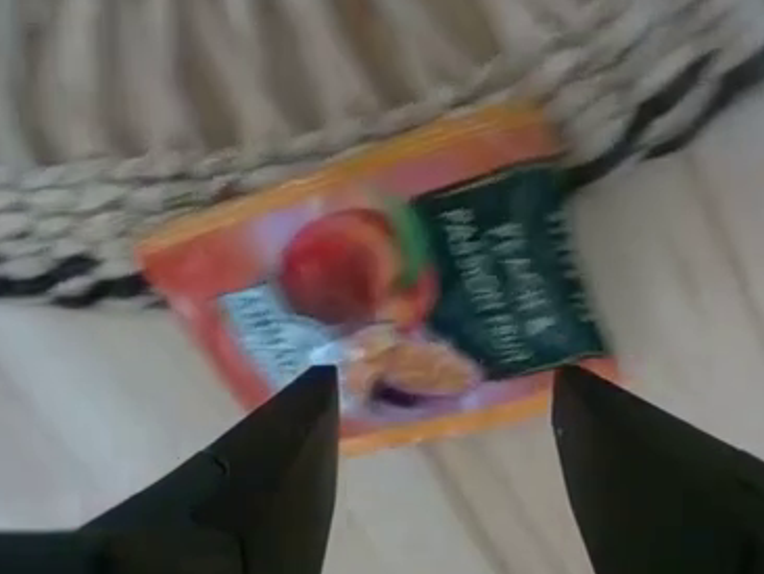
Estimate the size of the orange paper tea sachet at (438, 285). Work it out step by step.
Actual span ≈ 7.1 cm
Endpoints: (218, 368), (566, 238)
Apparent span = √((566 - 218)² + (368 - 238)²) = 371 px
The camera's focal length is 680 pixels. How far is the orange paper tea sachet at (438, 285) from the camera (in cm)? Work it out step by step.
Depth = focal length · actual span / apparent span = 680 · 7.1 / 371 = 13.0 cm
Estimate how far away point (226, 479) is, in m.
0.07
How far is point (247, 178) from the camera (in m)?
0.12
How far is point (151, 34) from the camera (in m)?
0.12
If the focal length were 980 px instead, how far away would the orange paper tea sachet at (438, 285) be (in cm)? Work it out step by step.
Depth = focal length · actual span / apparent span = 980 · 7.1 / 371 = 18.8 cm
